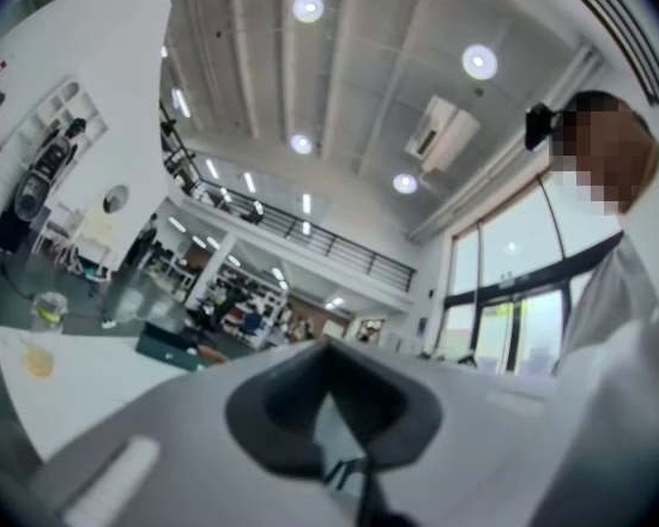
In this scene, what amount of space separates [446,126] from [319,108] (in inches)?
141.60

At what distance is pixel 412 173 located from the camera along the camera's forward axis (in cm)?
469.9

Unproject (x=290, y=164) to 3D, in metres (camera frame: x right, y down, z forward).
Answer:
(-1.318, -3.364, 5.532)

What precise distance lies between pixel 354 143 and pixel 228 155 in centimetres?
454.5

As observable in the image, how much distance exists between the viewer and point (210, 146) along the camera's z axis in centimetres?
546.8

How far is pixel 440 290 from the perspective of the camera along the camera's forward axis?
3669mm

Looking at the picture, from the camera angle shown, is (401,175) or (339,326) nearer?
(401,175)

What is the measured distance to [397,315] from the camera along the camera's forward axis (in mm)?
5026

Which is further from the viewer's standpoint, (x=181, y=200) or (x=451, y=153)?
(x=181, y=200)

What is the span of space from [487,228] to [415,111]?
10.280 ft

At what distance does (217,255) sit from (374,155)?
207.63 inches

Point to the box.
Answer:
[169,345]

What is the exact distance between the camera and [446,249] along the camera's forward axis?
4015 millimetres

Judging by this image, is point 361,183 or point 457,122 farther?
point 361,183

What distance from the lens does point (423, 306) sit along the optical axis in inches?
155.28

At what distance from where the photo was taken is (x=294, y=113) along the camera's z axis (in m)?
4.58

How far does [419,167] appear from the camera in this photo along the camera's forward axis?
440.7 cm

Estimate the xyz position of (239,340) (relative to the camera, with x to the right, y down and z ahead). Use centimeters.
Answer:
(-215.6, 188.6, 390.0)
